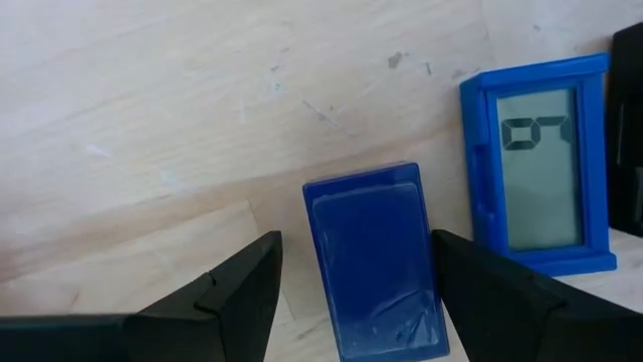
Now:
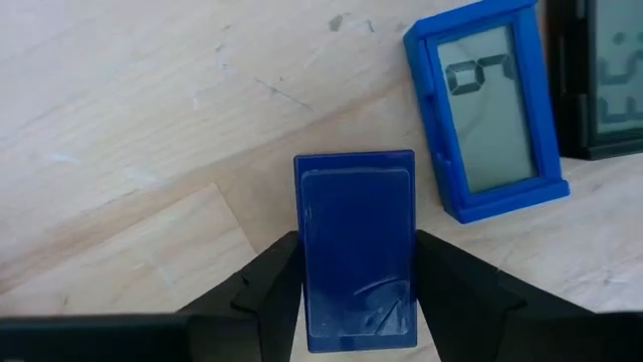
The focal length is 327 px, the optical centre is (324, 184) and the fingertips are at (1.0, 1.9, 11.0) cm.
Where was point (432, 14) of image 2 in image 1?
[496, 67]
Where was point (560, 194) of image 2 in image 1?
[605, 267]
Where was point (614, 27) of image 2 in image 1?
out of view
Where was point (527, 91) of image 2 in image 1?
[584, 156]
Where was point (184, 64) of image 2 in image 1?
[237, 79]
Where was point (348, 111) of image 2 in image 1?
[392, 148]
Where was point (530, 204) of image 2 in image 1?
[572, 273]
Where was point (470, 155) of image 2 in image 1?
[515, 212]
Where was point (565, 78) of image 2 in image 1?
[621, 149]
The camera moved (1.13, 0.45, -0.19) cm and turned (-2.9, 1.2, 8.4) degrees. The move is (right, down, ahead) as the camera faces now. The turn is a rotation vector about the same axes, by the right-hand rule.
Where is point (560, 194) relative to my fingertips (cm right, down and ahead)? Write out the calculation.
In image 1: (605, 267)
Lens distortion: small
Without the rotation = (605, 267) rotated by (2.9, -1.2, -8.4) degrees = (599, 208)
Parallax in x = 599 - 560 = 39 px
Pixels from centre = 599 - 324 = 275 px
Depth = (focal length * move right - pixels from centre * move ahead) / parallax = (327 * 1.13 - 275 * (-0.19)) / 39 = (369.51 - (-52.25)) / 39 = 421.76 / 39 = 10.8 cm
Right of the camera = (x - centre x) * depth / focal length = (560 - 324) * 10.8 / 327 = 7.8 cm
Down from the camera = (y - centre y) * depth / focal length = (194 - 184) * 10.8 / 327 = 0.3 cm
Offset = (right, down, depth) - fingertips = (7.8, 0.3, 10.8) - (1.0, 1.9, 11.0) = (6.8, -1.6, -0.2) cm
Between the fingers? no
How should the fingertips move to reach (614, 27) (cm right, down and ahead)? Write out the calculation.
In image 1: out of view, so can't triangulate
Depth by eye: about 10.2 cm
Right of the camera: about 9.2 cm
Down from the camera: about -5.0 cm
Offset = (right, down, depth) - fingertips = (9.2, -5.0, 10.2) - (1.0, 1.9, 11.0) = (8.2, -6.9, -0.8) cm
Between the fingers? no
